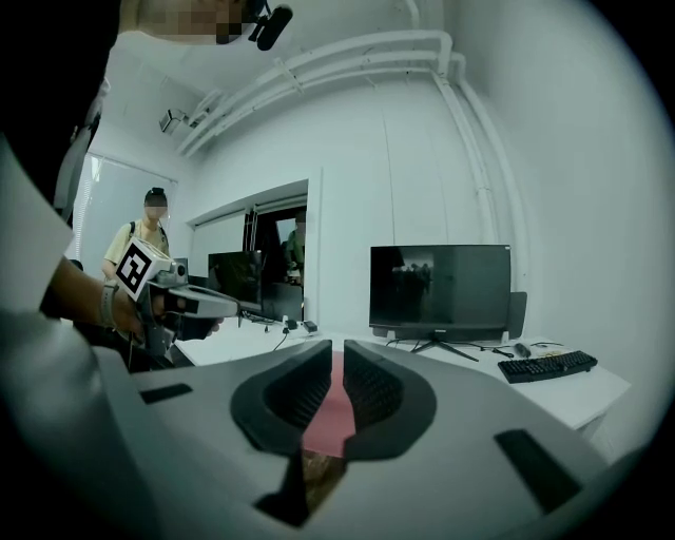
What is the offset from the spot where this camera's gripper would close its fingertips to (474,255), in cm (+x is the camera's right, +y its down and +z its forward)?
(57.4, -8.7, 42.9)

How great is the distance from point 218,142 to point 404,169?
2680 mm

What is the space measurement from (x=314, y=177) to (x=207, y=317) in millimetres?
1129

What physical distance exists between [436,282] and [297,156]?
1.332 m

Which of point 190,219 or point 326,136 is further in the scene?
point 190,219

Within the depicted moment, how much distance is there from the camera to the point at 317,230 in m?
1.027

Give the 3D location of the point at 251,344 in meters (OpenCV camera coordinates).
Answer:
(-0.405, 0.384, 0.659)

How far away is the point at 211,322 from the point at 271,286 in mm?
871

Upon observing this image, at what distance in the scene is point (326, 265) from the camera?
1.011 meters

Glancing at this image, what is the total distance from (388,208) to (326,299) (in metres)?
0.682

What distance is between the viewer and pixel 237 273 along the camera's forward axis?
0.933m

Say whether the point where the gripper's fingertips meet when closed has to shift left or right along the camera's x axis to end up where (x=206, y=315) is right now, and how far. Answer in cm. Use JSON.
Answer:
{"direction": "left", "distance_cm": 17.1}

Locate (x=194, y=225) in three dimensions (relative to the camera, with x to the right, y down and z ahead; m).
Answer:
(-2.155, -0.590, 1.911)

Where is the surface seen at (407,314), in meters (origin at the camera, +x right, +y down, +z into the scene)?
(0.306, 0.218, 0.632)

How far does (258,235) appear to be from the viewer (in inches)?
59.81

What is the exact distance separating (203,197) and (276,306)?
194.3 centimetres

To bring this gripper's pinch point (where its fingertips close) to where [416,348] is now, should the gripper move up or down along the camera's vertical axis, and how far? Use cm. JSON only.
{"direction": "down", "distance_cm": 33.5}

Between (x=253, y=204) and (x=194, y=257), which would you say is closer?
(x=253, y=204)

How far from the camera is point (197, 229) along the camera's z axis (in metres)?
1.902

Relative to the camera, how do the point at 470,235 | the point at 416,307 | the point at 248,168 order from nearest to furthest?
the point at 416,307, the point at 470,235, the point at 248,168

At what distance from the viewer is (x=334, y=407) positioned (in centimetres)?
33.5

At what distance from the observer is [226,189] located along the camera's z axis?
1.473 meters

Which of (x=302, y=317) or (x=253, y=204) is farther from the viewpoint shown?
(x=253, y=204)

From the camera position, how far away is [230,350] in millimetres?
568

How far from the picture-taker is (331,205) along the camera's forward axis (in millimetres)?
1023

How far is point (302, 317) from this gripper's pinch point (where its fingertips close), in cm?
91.7

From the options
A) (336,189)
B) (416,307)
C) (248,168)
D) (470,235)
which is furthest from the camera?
(248,168)
